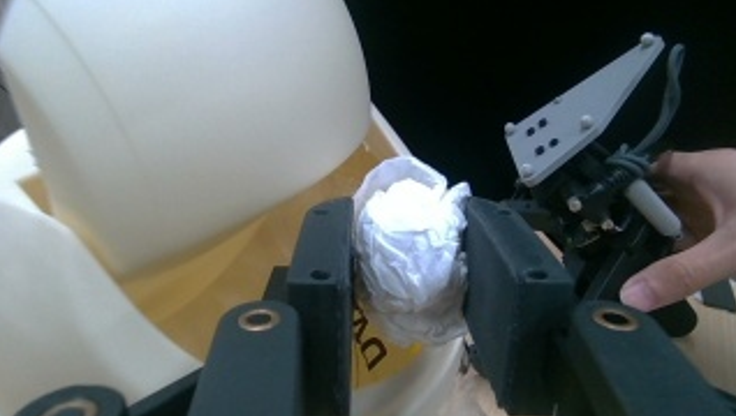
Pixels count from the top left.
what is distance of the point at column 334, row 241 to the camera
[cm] 8.7
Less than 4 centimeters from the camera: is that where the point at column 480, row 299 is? No.
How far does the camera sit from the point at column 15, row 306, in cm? 8.6
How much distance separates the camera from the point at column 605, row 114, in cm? 23.3
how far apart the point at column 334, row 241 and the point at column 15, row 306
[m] 0.057
